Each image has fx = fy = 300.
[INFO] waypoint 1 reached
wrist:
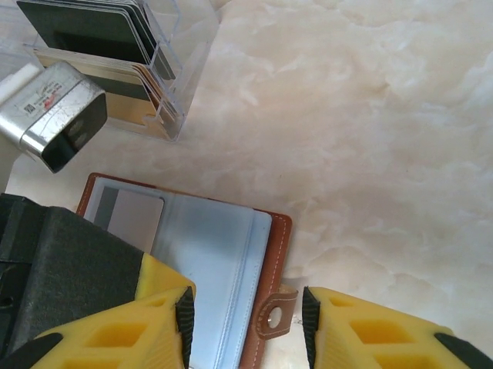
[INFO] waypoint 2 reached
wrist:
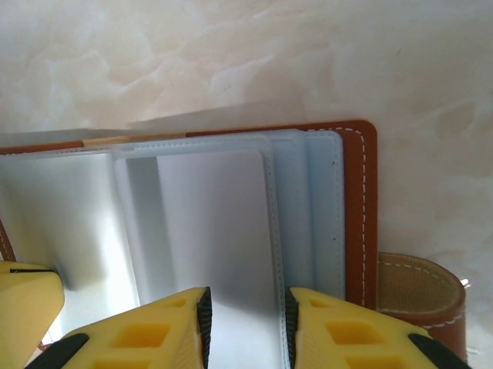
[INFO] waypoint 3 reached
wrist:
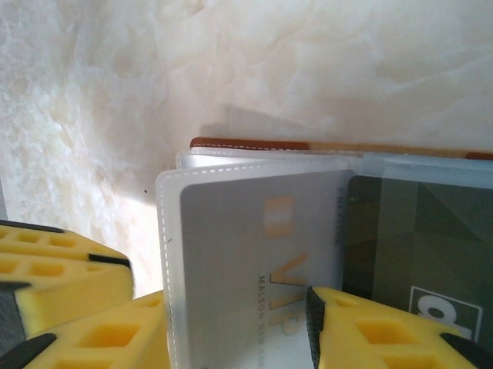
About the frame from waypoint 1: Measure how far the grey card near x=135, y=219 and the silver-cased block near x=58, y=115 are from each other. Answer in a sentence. The grey card near x=135, y=219 and the silver-cased block near x=58, y=115 sit about 9.8 centimetres from each other.
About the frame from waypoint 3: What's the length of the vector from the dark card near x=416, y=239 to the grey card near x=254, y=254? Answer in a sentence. A string stretched from the dark card near x=416, y=239 to the grey card near x=254, y=254 would measure 4.2 centimetres.
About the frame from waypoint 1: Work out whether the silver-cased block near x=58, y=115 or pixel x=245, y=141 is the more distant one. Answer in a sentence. Of the silver-cased block near x=58, y=115 and pixel x=245, y=141, the one farther from the camera is pixel x=245, y=141.
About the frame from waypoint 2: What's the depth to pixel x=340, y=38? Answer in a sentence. The camera sees pixel x=340, y=38 at a depth of 8.3 centimetres.
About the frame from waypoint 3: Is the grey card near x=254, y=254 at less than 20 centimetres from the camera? yes
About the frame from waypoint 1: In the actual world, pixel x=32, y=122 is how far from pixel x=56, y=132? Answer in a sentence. Measured in 3D, the distance from pixel x=32, y=122 to pixel x=56, y=132 is 0.9 centimetres.
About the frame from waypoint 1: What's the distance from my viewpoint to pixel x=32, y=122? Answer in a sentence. Measured from the camera, pixel x=32, y=122 is 12.2 centimetres away.
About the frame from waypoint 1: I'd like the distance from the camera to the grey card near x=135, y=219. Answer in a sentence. The grey card near x=135, y=219 appears at a camera distance of 20.8 centimetres.
